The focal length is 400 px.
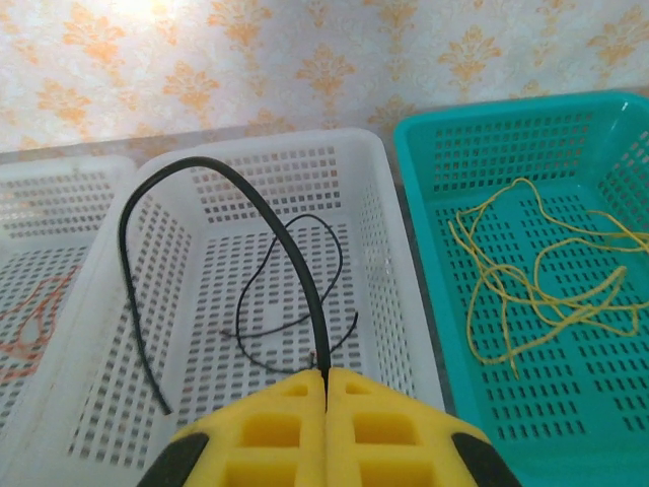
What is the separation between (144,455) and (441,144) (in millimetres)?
409

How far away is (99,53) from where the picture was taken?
384mm

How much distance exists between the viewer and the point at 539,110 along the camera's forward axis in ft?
1.355

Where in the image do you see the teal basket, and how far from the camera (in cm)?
[507,107], 41.5 cm

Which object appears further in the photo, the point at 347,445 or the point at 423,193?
the point at 423,193

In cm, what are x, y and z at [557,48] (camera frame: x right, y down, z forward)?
(22.3, -18.7, 38.2)

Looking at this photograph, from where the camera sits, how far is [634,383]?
330 mm

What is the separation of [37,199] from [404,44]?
45.8cm

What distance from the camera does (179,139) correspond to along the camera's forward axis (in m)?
0.463

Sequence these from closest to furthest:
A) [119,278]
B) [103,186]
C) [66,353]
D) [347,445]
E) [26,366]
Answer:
[347,445]
[66,353]
[119,278]
[26,366]
[103,186]

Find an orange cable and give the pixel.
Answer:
[30,325]

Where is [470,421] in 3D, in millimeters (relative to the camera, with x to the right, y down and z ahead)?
(84, 108, 235)

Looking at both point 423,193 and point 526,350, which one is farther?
point 423,193

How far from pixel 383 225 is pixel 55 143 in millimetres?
403

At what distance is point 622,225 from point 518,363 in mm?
192

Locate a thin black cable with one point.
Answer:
[194, 163]

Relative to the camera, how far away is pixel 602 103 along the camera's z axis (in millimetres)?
406

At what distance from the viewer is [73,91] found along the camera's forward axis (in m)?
0.415

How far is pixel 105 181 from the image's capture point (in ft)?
1.488

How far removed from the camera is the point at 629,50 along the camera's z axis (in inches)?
15.12
